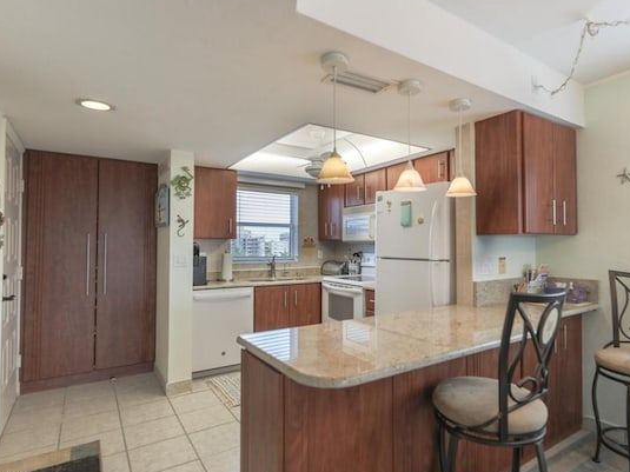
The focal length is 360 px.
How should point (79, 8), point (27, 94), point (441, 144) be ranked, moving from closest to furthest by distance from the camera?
point (79, 8) → point (27, 94) → point (441, 144)

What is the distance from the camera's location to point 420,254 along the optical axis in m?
2.75

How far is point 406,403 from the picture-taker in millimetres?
1599

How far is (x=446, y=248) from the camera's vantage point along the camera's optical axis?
104 inches

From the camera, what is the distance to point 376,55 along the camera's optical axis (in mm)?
1616

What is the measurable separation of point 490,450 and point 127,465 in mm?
2119

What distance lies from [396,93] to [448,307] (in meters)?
1.44

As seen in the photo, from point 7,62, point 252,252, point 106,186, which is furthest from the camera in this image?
point 252,252

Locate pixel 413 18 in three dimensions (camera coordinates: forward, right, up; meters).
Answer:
(1.65, 0.46, 1.00)

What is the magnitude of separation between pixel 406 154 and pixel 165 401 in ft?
10.5

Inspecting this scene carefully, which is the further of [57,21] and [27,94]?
[27,94]

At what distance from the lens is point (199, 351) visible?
3.66 metres

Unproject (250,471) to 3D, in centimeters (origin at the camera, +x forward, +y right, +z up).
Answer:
(161, -28, -105)

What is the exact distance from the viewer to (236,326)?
12.6ft

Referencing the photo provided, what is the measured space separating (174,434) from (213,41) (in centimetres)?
251

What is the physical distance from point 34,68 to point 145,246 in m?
2.26

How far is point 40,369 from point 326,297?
280 cm

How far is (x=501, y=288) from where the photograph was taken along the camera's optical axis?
2.57m

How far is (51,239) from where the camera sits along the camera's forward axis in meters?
3.47

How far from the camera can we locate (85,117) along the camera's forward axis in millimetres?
2493

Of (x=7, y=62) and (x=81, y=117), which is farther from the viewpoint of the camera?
(x=81, y=117)

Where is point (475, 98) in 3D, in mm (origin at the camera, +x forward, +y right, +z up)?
(2069, 936, 802)

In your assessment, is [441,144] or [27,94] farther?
[441,144]
